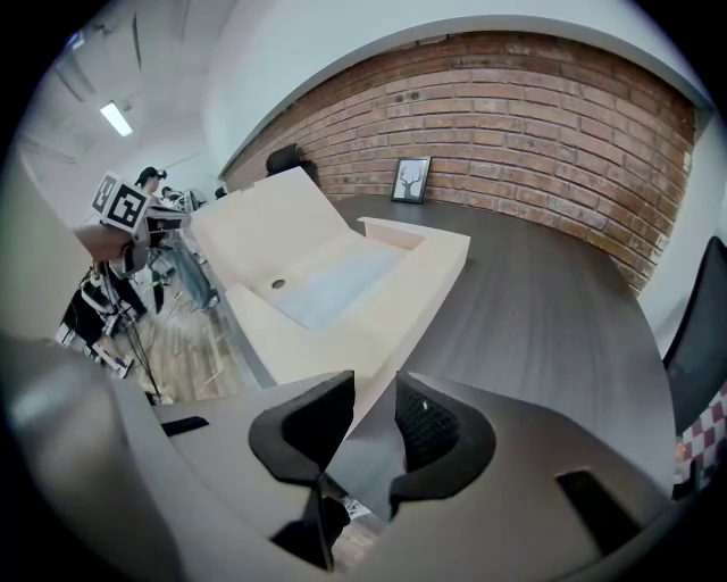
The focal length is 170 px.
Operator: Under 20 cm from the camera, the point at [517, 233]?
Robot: no
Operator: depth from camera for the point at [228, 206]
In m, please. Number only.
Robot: 0.278
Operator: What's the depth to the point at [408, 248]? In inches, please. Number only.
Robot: 12.6
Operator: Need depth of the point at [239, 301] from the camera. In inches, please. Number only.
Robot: 7.2
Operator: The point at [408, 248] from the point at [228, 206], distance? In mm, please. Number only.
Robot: 389
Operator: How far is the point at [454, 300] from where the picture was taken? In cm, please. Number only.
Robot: 22.8
